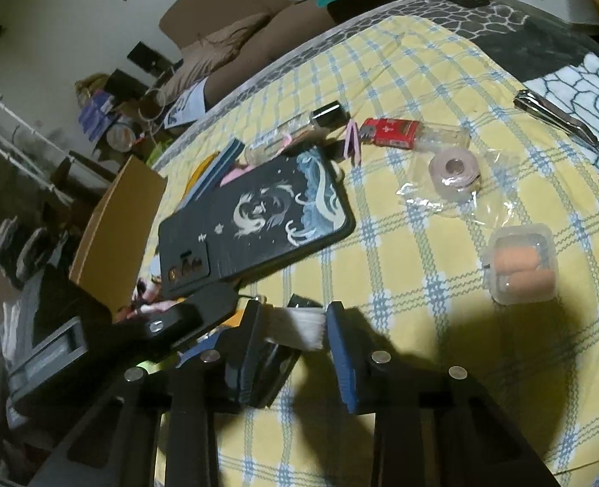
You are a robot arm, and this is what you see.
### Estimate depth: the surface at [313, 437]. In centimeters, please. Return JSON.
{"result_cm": 10.8}

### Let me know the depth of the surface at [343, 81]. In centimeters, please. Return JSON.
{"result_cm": 24.0}

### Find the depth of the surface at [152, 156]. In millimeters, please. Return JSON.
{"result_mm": 1231}

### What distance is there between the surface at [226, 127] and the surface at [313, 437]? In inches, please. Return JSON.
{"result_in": 16.3}

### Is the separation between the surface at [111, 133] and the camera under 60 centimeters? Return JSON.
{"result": false}

